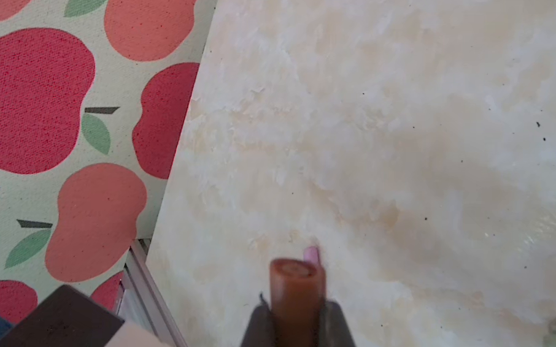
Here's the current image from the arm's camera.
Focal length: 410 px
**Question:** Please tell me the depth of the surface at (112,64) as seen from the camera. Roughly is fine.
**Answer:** around 58 centimeters

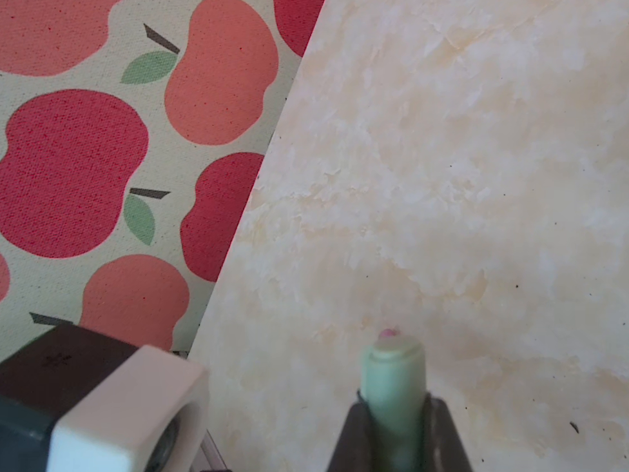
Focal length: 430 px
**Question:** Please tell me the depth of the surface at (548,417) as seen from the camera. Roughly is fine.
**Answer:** around 25 centimeters

